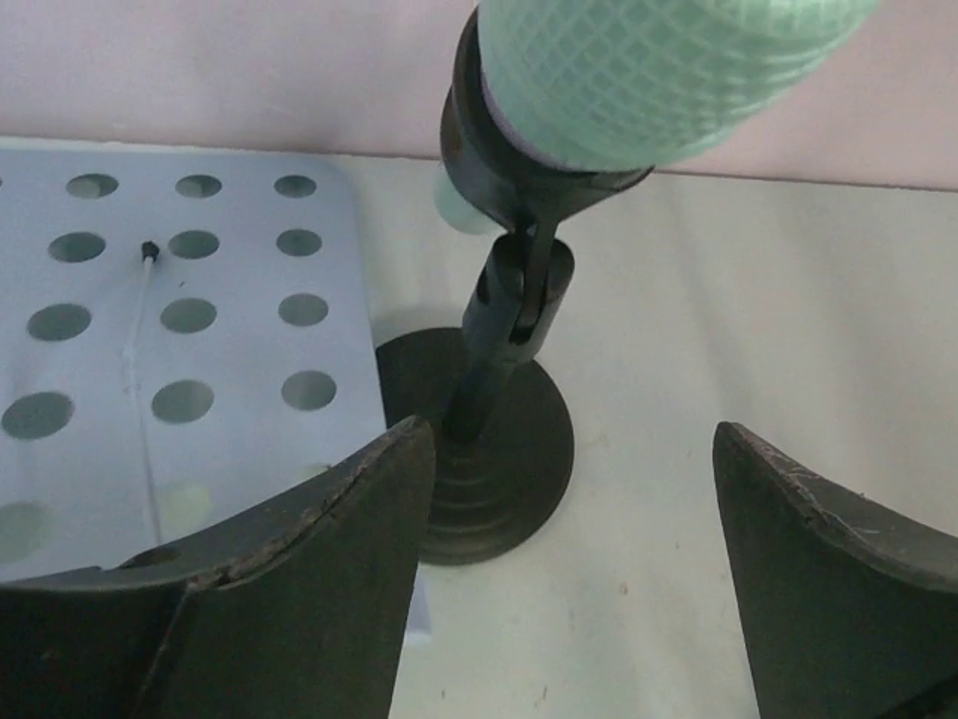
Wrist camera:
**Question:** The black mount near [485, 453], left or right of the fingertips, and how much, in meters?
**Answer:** Should be 0.039 meters left.

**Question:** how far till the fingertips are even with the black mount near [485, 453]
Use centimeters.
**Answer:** Approximately 7.2 centimeters.

